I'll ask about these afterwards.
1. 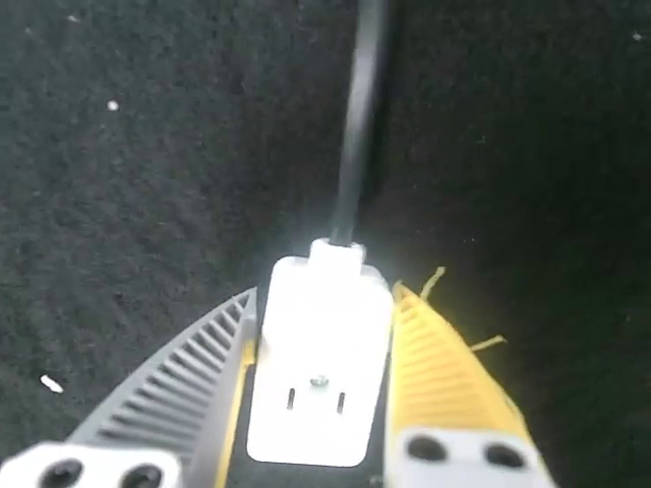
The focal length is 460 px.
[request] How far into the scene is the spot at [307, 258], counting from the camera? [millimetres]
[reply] Roughly 115 mm.
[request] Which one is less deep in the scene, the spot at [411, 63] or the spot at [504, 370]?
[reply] I'd say the spot at [411, 63].
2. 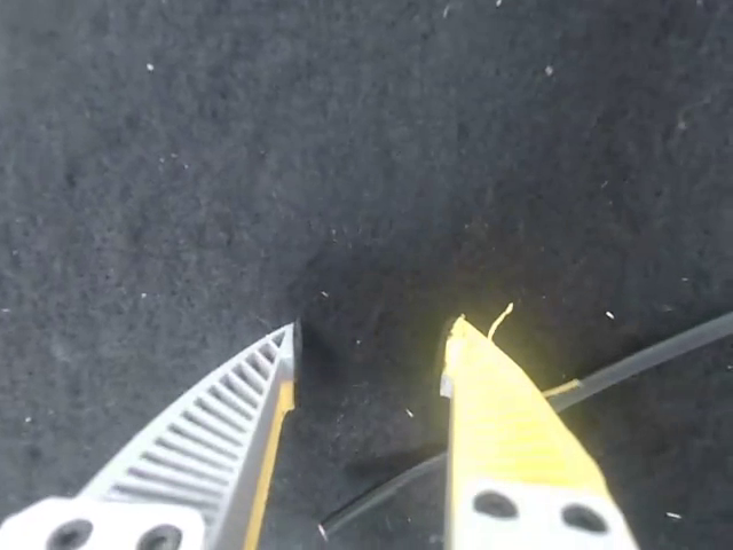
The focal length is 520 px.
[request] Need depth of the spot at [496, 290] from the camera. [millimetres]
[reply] 122 mm.
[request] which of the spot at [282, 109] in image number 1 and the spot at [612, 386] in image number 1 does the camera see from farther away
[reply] The spot at [612, 386] in image number 1 is the more distant one.
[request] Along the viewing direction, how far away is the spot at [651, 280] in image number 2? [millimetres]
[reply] The camera is 122 mm from the spot at [651, 280] in image number 2.
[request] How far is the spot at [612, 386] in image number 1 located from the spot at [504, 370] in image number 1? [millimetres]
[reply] ~30 mm
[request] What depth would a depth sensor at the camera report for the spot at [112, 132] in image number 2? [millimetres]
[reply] 114 mm.
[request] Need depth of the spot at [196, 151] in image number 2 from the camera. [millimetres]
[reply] 115 mm, roughly.
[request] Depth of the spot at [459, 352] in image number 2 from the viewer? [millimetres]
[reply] Roughly 111 mm from the viewpoint.
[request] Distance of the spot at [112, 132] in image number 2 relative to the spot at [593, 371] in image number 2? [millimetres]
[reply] About 124 mm, straight-line.
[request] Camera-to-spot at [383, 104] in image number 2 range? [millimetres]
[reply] The depth is 114 mm.
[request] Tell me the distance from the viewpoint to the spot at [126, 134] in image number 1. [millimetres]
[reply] Maybe 107 mm.
